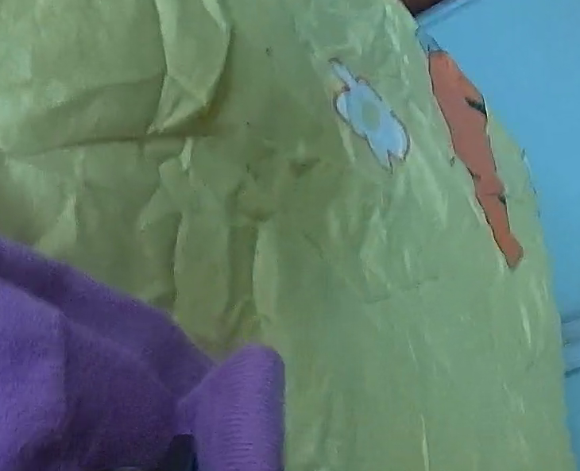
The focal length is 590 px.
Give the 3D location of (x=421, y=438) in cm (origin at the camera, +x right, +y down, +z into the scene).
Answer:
(6.4, 9.4, 26.6)

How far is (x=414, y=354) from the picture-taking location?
284 mm

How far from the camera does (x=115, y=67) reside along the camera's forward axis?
20.3 centimetres

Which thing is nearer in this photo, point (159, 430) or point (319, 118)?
point (159, 430)

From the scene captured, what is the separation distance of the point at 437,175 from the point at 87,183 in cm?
25.3

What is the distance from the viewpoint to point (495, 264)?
0.403m

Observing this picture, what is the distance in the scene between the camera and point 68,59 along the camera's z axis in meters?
0.189

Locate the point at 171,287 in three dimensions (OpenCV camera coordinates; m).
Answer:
(-0.038, 0.017, 0.188)

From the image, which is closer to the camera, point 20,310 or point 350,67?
point 20,310

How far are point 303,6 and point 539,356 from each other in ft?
0.988

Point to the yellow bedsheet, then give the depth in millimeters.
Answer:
(82,18), 199 millimeters

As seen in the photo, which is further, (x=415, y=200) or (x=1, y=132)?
(x=415, y=200)

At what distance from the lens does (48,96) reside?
0.177 m

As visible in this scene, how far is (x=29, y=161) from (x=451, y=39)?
1.142 m

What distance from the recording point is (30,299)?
0.446ft

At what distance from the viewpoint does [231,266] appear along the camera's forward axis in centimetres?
21.1

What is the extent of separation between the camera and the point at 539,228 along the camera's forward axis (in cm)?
51.9

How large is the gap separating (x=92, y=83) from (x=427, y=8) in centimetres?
118.3
